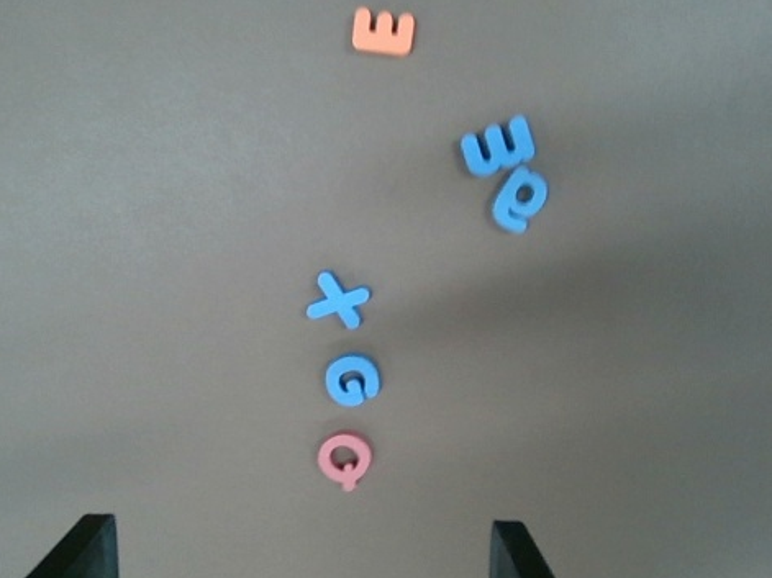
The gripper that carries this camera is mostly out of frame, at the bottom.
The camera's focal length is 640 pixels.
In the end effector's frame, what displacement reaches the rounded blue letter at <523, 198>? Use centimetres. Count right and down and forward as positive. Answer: [11.2, -10.9, 20.6]
